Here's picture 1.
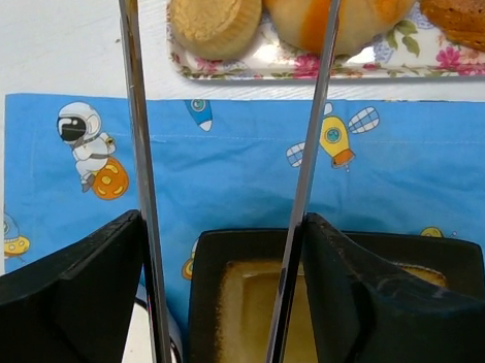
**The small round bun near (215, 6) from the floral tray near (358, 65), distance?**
10.8 centimeters.

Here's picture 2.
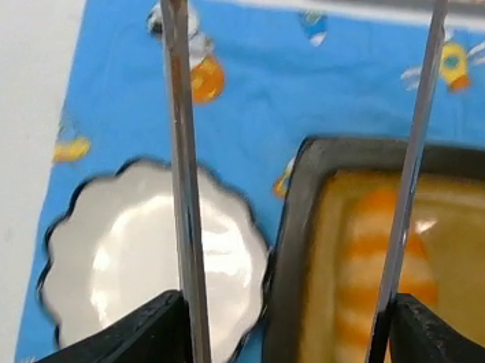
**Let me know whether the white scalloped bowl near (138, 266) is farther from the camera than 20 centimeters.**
Yes.

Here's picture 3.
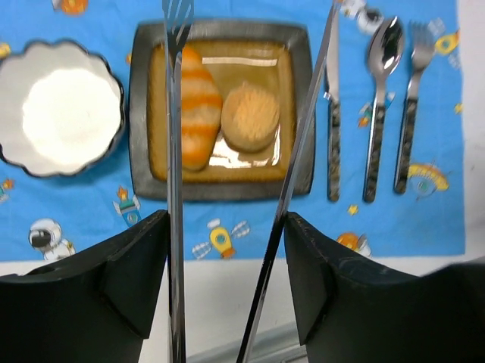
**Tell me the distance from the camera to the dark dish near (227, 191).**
32.4 centimeters.

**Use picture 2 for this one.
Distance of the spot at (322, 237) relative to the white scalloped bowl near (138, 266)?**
12.2 centimeters.

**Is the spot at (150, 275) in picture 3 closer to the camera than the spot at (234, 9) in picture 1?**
Yes.

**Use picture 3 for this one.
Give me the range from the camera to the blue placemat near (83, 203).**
33.1 centimeters.

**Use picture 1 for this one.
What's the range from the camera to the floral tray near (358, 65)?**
28.7 centimeters.

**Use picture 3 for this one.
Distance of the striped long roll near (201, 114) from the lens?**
30.4 centimeters.

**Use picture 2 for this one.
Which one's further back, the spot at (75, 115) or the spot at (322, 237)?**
The spot at (75, 115).

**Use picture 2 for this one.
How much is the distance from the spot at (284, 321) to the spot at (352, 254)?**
6.0 centimeters.

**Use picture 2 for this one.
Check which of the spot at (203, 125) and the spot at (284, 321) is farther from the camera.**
The spot at (203, 125).

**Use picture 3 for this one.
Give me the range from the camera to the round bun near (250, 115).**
30.1 centimeters.

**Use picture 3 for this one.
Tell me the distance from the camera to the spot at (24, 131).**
32.3 centimeters.

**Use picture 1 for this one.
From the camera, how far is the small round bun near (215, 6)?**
25.9 centimeters.

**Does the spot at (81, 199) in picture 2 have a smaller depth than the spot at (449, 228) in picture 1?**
No.

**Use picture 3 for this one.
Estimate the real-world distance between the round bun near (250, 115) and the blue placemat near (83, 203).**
20.9 centimeters.

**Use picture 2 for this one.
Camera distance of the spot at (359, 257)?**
31.1 centimeters.

